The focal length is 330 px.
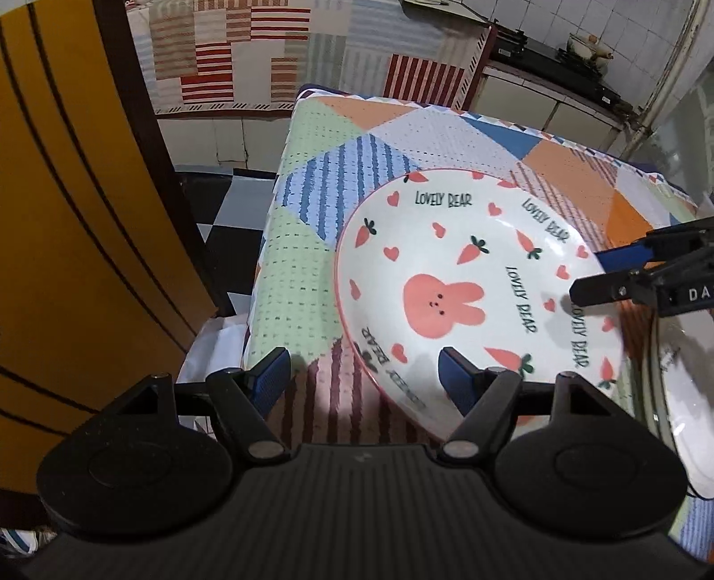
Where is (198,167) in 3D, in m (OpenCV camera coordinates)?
(-0.666, -0.450, 1.200)

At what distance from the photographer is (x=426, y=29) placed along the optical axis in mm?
795

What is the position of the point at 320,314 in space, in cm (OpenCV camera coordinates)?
(-2.3, 2.2, 19.1)

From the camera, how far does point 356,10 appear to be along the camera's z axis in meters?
0.74

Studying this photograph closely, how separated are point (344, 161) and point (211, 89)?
3.213 ft

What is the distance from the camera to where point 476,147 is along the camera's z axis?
1.034ft

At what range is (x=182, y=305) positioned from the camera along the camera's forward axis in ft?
1.26

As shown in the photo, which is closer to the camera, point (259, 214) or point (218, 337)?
point (218, 337)

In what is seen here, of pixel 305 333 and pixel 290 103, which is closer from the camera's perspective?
pixel 305 333

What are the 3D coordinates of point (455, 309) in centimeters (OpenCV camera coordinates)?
(5.7, 2.0, 19.7)

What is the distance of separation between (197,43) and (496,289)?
1.12 m

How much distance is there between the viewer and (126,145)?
0.23m

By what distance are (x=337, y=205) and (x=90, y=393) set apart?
282mm

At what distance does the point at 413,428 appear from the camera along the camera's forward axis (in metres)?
0.16

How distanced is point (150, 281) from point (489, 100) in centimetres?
116.1

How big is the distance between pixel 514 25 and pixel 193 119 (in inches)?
55.51

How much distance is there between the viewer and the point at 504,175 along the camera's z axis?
0.30 metres

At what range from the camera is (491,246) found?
230 mm

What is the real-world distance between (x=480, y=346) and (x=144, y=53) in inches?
49.23

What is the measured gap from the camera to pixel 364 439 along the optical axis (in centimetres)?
15.6

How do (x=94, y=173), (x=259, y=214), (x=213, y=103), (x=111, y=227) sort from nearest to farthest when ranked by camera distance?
(x=94, y=173)
(x=111, y=227)
(x=213, y=103)
(x=259, y=214)

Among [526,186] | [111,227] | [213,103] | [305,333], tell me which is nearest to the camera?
[305,333]
